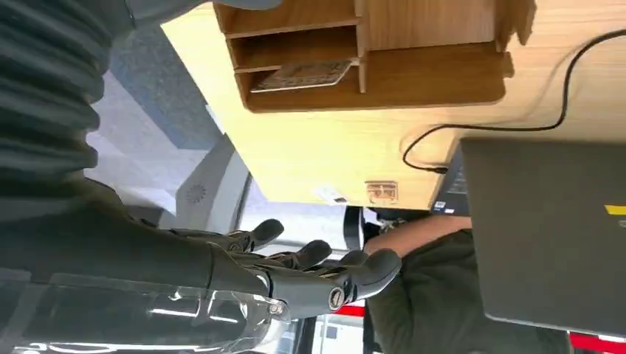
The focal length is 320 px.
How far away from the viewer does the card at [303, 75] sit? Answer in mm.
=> Approximately 205 mm.
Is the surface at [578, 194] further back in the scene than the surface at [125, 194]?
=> Nope.
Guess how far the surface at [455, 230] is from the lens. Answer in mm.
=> Approximately 889 mm.
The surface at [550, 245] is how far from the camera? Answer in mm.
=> Approximately 326 mm.
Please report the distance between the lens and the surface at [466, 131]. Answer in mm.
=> Approximately 438 mm.
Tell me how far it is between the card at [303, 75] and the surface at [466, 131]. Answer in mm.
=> Approximately 318 mm.
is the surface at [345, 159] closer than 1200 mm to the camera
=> Yep.
